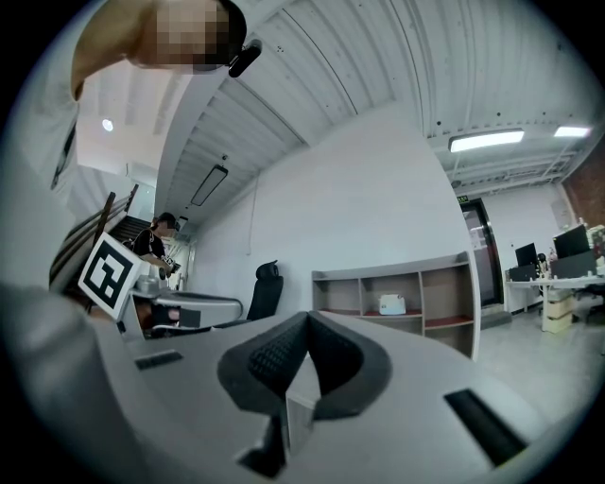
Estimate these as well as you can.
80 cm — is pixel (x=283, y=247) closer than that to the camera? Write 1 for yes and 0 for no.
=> 0
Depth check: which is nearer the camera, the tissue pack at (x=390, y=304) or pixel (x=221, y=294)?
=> the tissue pack at (x=390, y=304)
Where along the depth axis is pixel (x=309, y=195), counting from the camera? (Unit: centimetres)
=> about 128 cm
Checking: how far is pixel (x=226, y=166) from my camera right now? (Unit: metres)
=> about 1.90 m
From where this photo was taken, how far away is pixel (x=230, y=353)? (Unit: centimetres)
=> about 5 cm
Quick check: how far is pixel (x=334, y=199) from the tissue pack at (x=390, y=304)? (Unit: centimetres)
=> about 83 cm
